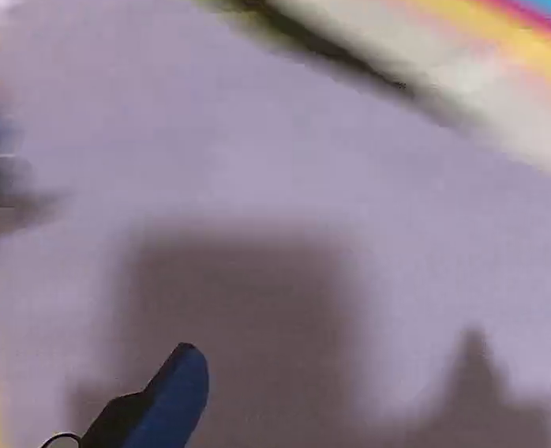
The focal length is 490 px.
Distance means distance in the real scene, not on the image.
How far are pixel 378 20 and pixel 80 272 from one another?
0.26 meters

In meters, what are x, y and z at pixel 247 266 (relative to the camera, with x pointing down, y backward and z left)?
(0.018, -0.210, 0.012)

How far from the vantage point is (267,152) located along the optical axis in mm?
253

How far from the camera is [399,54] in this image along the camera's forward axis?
301mm

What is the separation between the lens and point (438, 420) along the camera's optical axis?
6.10 inches

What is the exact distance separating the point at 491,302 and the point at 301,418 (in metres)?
0.09

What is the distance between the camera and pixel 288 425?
0.16 metres

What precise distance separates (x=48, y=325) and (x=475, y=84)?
269 millimetres

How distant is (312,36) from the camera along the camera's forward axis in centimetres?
32.5

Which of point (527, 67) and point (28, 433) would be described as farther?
point (527, 67)

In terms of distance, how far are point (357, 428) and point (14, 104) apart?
0.32m

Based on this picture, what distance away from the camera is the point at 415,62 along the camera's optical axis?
0.958 feet

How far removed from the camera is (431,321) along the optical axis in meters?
0.18

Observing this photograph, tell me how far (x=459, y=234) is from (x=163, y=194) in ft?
0.48

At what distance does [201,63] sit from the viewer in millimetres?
319

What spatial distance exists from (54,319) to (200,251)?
0.08m

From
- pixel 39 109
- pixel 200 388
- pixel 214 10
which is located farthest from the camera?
pixel 214 10

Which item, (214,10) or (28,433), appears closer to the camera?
(28,433)

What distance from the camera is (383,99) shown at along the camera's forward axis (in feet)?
0.88

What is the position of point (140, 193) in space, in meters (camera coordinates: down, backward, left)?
(-0.015, -0.249, 0.071)

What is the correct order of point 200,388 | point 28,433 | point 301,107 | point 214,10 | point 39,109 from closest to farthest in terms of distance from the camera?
point 200,388
point 28,433
point 301,107
point 39,109
point 214,10

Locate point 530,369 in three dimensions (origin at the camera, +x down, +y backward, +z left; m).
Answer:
(0.055, -0.159, -0.093)

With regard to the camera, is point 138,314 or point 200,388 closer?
point 200,388
